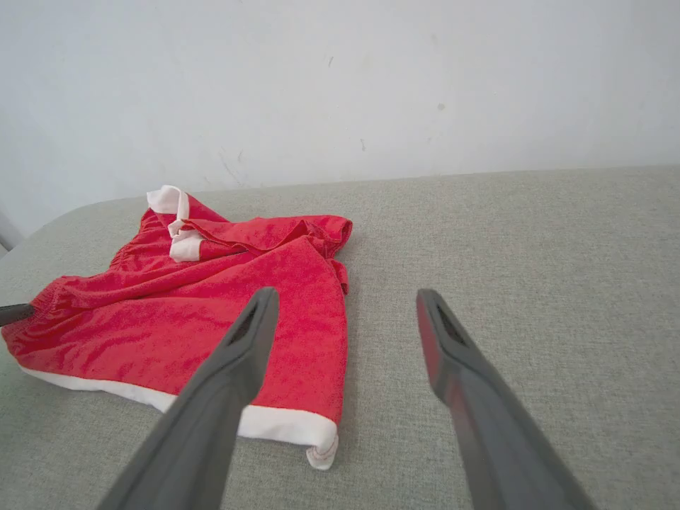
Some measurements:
[request] Looking from the camera, how much further away is the spot at pixel (180, 265) than the spot at pixel (664, 381)? (in inches)
[reply] 5.0 inches behind.
[request] In this picture, how far from the camera is the spot at pixel (188, 205)? (in inches)
[reply] It's about 13.6 inches away.
[request] What's the extra depth of the spot at pixel (326, 166) beyond the spot at pixel (618, 476)? (in inches)
[reply] The gap is 17.9 inches.
[request] how far is it the spot at pixel (618, 476) to the spot at pixel (326, 166)
(in inches)
[reply] Estimated: 21.7 inches.
[request] What's the depth of the spot at pixel (631, 304) in this frame? (in inches)
[reply] Somewhere near 9.0 inches.
[request] The spot at pixel (410, 379) — depth? (in inches)
[reply] 8.6 inches.
